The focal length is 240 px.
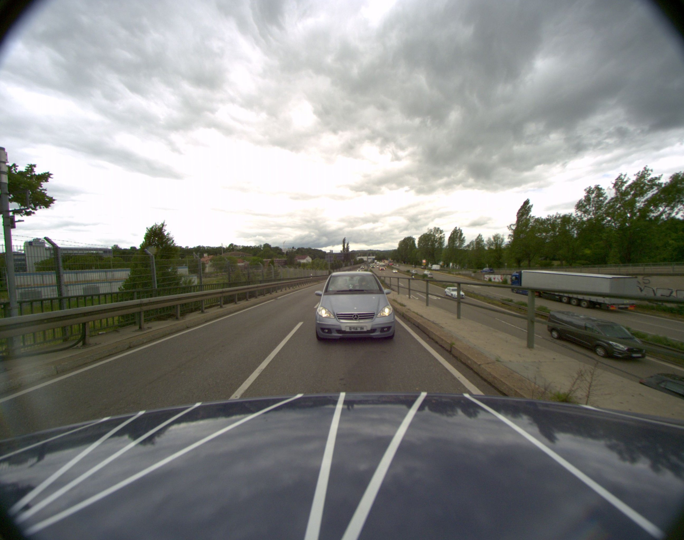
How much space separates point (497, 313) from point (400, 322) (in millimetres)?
24966

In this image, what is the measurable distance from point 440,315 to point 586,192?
60.7m

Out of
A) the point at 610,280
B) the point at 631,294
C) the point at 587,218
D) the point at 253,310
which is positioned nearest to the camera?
the point at 253,310

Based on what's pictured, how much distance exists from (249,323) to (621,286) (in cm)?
3630

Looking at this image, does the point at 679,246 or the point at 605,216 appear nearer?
the point at 679,246

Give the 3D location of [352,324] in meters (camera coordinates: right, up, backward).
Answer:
(0.19, -1.08, -4.95)

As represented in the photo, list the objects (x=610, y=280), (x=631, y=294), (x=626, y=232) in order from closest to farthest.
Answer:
(x=631, y=294)
(x=610, y=280)
(x=626, y=232)

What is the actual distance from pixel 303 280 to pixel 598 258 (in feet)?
209

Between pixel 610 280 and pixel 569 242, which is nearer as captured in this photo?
pixel 610 280

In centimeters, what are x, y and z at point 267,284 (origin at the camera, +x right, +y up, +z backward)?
(-566, -92, -1800)

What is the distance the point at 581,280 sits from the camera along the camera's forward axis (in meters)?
29.4

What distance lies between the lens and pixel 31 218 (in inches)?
242

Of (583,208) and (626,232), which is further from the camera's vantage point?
(583,208)

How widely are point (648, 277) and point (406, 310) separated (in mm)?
37348

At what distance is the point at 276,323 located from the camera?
8.14m

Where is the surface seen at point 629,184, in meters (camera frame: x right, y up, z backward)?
(52.47, 16.24, -44.10)

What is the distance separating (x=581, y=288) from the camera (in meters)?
29.4

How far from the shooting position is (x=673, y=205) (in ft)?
119

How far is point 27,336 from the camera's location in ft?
12.9

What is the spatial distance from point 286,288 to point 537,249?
55025 millimetres

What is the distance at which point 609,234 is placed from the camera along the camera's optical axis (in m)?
40.1

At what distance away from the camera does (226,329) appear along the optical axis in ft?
24.4

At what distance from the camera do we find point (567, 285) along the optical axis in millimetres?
31282
